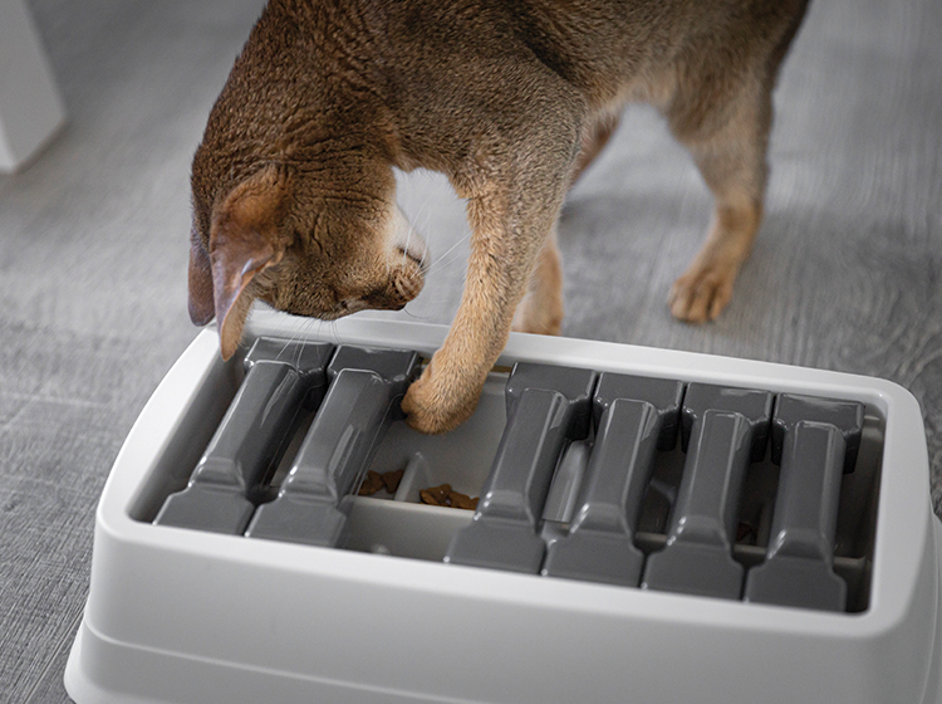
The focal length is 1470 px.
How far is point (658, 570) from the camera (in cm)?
57.8
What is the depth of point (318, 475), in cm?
62.0
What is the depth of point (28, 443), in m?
0.804
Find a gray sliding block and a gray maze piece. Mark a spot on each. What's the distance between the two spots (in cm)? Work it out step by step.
Gray sliding block: at (710, 489), depth ≈ 60.7 cm
Gray maze piece: at (806, 503), depth ≈ 59.8 cm
Offset in the image plane ≈ 3.8 cm
Depth offset = 60.7 - 59.8 = 0.9 cm
Straight-line distance = sqrt(offset in the image plane^2 + depth offset^2) = sqrt(3.8^2 + 0.9^2) = 3.9 cm
